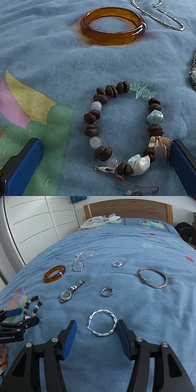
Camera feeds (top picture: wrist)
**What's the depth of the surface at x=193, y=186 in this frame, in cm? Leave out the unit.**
6.5

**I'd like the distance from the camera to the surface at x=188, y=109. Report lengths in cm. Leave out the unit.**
11.8

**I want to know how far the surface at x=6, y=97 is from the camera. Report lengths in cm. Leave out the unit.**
12.3

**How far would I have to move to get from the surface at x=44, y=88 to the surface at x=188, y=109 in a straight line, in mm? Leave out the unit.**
122

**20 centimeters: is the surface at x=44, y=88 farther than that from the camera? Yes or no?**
no

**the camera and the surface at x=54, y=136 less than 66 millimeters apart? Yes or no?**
no

